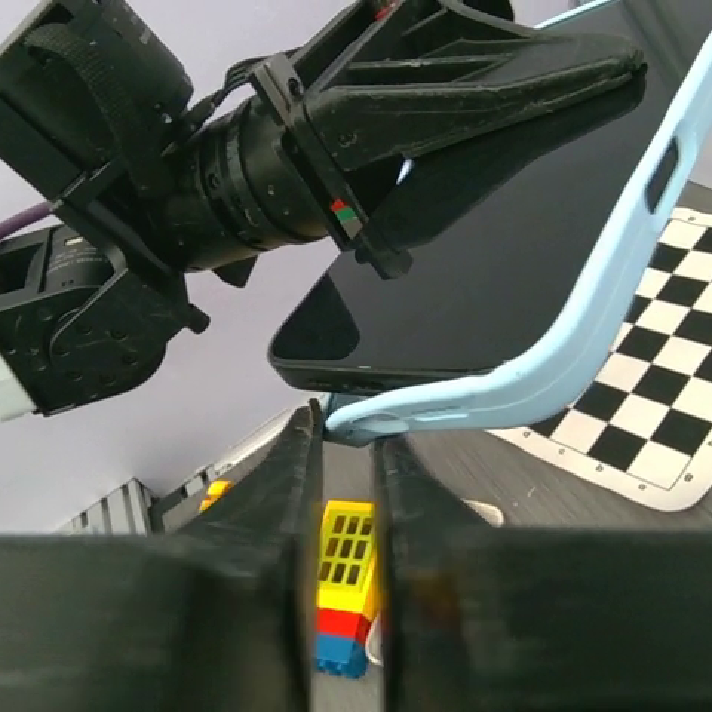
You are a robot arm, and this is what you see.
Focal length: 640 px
> Is the dark phone at pixel (x=500, y=211) left or right of the robot hand?
right
> Is the phone case at pixel (x=505, y=399) left or right of the robot hand?
right
> how much further forward from fingertips to the dark phone at pixel (x=500, y=211)
Use cm.
2.2
